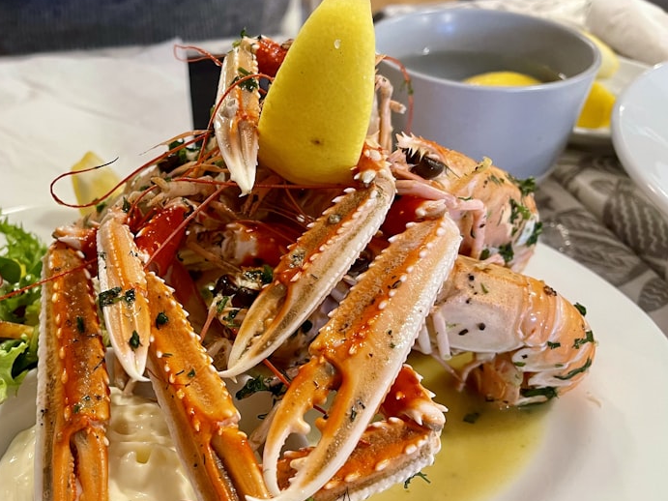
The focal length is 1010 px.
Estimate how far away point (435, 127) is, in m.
0.46
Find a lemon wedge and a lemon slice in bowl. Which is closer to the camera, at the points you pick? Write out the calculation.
Lemon wedge: pixel (321, 96), depth ≈ 31.5 cm
Lemon slice in bowl: pixel (503, 79), depth ≈ 49.3 cm
Comparison: 31.5 < 49.3
Closer: lemon wedge
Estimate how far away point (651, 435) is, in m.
0.36
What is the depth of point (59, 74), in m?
0.61
